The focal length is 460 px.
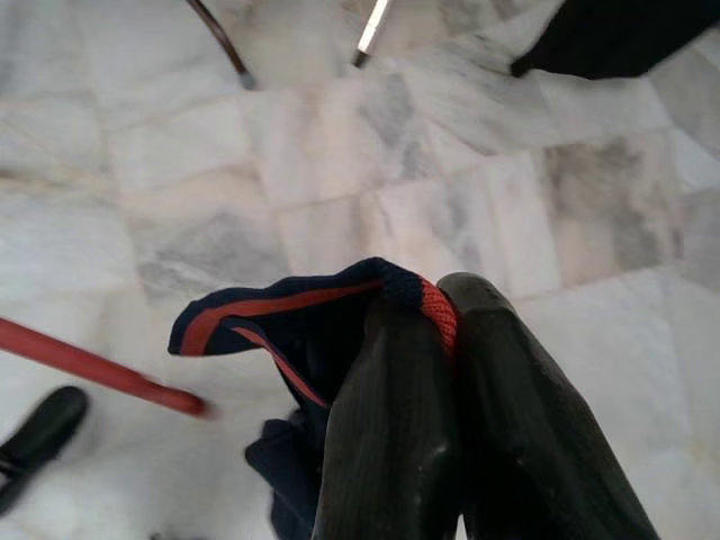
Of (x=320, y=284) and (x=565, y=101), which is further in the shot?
(x=565, y=101)

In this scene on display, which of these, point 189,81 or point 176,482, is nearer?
point 176,482

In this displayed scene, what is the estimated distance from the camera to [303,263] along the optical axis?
0.820m

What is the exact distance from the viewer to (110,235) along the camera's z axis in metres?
0.787

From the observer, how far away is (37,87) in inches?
33.66

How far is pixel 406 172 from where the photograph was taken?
0.910 meters

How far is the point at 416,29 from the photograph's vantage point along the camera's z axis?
1.037m

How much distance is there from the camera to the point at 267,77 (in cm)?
92.7

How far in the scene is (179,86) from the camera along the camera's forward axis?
893mm

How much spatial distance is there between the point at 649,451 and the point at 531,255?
409 millimetres

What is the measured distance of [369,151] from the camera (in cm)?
91.2

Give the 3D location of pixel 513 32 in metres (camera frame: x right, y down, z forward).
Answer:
(0.364, -0.552, 1.088)

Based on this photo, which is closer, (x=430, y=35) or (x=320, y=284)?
(x=320, y=284)

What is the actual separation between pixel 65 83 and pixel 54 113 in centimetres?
6.5

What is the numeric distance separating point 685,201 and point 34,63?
1.361 m

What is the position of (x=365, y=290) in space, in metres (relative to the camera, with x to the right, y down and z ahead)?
(0.001, 0.005, 0.091)

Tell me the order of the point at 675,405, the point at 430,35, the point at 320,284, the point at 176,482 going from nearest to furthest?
the point at 320,284 → the point at 176,482 → the point at 675,405 → the point at 430,35

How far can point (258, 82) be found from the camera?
92.0 cm

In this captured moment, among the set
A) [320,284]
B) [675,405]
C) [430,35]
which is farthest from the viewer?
[430,35]

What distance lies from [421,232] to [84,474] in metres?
0.668

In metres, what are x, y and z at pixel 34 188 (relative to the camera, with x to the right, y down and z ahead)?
(-0.572, -0.132, 0.801)

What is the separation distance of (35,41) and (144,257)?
1.630ft

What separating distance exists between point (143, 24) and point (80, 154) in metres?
0.310
